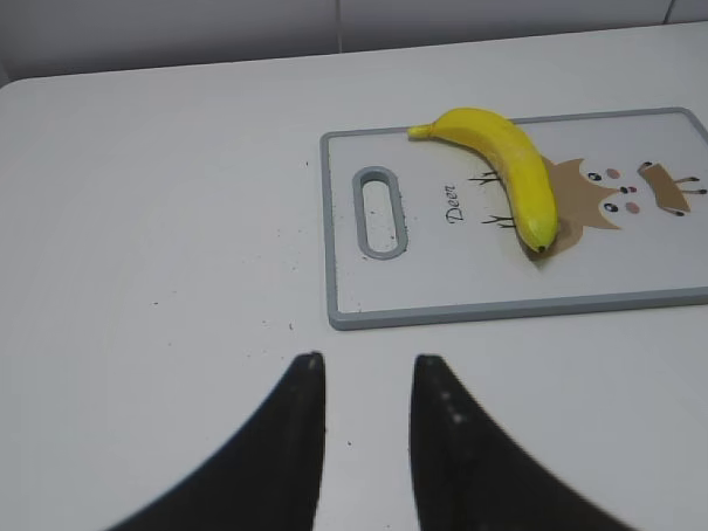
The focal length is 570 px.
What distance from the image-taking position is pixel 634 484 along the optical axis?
1.108 feet

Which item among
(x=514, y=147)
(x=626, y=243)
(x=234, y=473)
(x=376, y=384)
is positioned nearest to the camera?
(x=234, y=473)

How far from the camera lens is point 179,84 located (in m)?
0.620

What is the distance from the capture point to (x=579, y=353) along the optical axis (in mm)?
394

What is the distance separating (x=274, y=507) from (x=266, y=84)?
23.44 inches

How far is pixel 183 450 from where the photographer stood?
0.358m

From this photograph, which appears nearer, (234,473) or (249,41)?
(234,473)

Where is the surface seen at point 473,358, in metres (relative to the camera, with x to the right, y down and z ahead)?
(0.081, 0.063, 0.394)

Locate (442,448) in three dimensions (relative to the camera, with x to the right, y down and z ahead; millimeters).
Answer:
(13, 27, 87)

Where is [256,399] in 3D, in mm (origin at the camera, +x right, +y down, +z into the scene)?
(-63, 87, 379)

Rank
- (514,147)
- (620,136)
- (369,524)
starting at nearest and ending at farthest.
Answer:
(369,524) < (514,147) < (620,136)

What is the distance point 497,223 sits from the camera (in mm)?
466

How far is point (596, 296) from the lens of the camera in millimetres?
417

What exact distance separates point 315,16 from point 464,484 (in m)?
0.661

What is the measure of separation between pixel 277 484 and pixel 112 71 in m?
0.668

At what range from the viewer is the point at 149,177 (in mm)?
523

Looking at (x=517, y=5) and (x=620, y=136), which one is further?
(x=517, y=5)

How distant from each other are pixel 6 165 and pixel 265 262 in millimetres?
283

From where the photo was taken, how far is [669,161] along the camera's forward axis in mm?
505

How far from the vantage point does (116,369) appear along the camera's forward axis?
0.397 m

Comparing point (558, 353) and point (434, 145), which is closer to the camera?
point (558, 353)

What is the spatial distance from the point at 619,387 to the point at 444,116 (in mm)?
280

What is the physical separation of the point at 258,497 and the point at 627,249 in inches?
17.16
